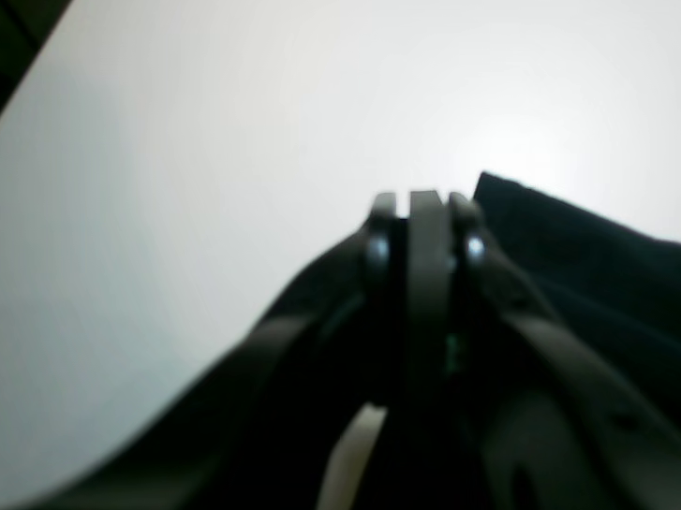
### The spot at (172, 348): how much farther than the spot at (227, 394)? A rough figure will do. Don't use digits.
six inches

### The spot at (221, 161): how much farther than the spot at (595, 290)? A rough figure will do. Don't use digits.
two inches

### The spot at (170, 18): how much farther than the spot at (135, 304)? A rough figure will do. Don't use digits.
two inches

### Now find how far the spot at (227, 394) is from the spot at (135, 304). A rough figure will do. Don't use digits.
seven inches

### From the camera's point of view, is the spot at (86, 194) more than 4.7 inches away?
yes

